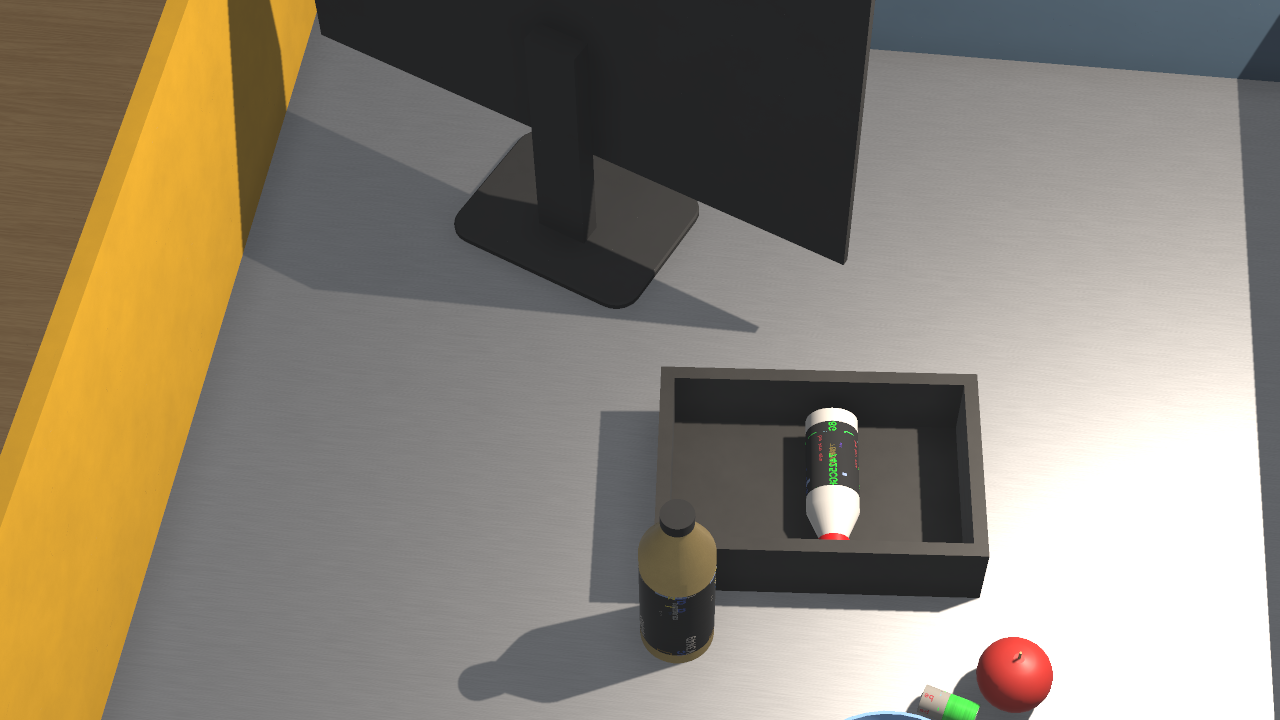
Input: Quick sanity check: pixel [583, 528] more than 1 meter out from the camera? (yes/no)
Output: yes
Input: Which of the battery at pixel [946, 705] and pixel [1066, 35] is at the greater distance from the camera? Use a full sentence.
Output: Between the battery at pixel [946, 705] and pixel [1066, 35], the greater distance from the camera belongs to pixel [1066, 35].
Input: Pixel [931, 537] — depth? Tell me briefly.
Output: The camera sees pixel [931, 537] at a depth of 1.95 meters.
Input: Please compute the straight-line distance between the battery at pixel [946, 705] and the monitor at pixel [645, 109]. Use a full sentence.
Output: The monitor at pixel [645, 109] lies at a distance from the battery at pixel [946, 705] of about 0.62 meters.
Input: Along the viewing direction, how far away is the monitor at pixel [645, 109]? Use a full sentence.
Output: Measured from the camera, the monitor at pixel [645, 109] is 1.98 meters away.
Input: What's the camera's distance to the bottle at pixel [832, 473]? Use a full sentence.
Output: The bottle at pixel [832, 473] lies at roughly 1.94 meters from the camera.
